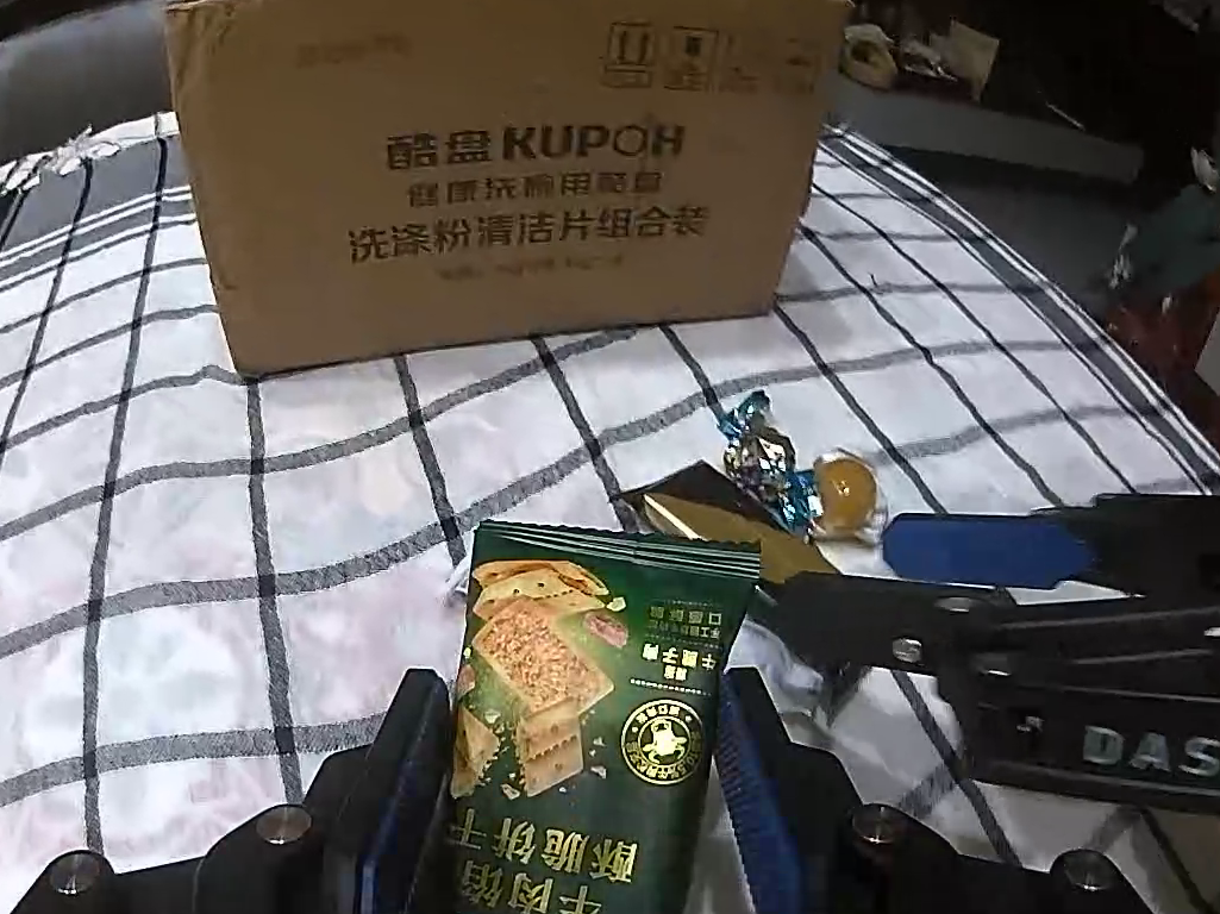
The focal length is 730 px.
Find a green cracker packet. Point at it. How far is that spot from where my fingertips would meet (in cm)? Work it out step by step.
Where the fingertips would meet: pixel (577, 693), depth ≈ 13.1 cm
Green cracker packet: pixel (551, 888), depth ≈ 10.2 cm
Forward = object depth − fingertip depth = 10.2 − 13.1 = -2.9 cm
Right of the fingertips ≈ -0.4 cm
Down from the fingertips ≈ 2.5 cm
Total distance = √(forward² + right² + down²) = √((-2.9)² + (-0.4)² + 2.5²) = 3.8 cm
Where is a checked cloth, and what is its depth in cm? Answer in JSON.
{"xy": [101, 582], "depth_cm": 20.2}
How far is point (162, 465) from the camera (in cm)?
23.6
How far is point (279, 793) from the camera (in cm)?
16.7
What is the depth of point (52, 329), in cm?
28.8
